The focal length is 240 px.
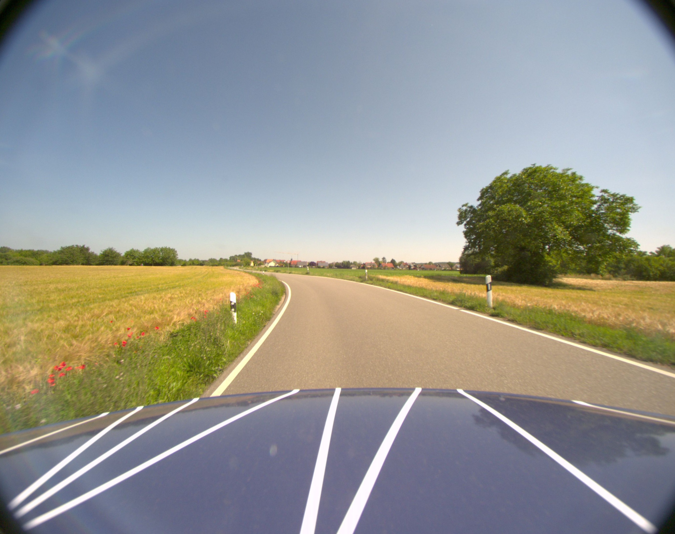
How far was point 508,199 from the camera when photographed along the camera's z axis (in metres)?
28.1

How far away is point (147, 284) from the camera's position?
2203 cm

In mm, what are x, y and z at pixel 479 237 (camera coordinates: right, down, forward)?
(18362, -4207, 30921)

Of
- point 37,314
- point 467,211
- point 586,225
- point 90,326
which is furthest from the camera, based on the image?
point 467,211

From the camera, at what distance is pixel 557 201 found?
83.7 feet

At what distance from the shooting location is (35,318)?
8.30m

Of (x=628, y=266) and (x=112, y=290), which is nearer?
(x=112, y=290)

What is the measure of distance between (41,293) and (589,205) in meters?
46.5

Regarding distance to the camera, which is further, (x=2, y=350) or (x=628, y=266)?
(x=628, y=266)

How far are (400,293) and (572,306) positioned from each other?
25.0 feet

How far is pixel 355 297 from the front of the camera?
11.8m

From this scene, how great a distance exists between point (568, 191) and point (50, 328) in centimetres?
3880

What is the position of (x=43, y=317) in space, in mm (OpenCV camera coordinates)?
(-10501, 1701, 8413)

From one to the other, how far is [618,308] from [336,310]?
13757 mm

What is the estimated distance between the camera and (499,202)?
31.3 metres

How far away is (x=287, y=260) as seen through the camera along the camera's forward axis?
50.6 m

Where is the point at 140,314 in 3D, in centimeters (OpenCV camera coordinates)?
(-716, 162, 856)

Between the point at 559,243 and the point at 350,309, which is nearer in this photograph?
the point at 350,309

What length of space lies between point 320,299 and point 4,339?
30.3 ft

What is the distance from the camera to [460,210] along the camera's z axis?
35311 millimetres

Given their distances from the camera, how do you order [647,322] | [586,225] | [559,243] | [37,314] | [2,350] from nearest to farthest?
[2,350]
[647,322]
[37,314]
[586,225]
[559,243]

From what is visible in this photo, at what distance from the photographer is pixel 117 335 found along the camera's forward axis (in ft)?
18.6

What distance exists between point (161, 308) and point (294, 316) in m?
5.80
